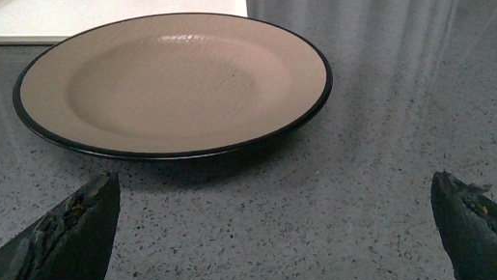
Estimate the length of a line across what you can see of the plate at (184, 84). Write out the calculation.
Actual size ≈ 21.2 cm
Edges: (14, 86), (331, 86)
Size in pixels = 331 - 14 = 317 px
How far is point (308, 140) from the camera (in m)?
0.288
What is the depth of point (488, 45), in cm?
44.8
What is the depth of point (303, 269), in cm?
19.4
